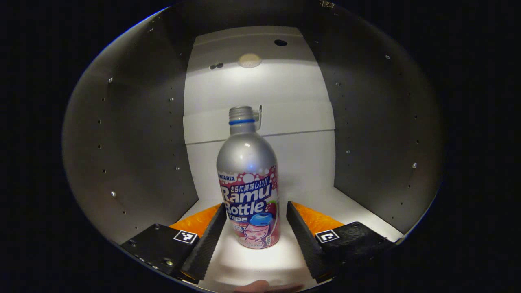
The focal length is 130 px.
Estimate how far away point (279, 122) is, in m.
0.257
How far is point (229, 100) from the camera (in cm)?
25.8
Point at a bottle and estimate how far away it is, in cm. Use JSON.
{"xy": [249, 183], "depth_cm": 11.0}
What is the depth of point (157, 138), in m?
0.174
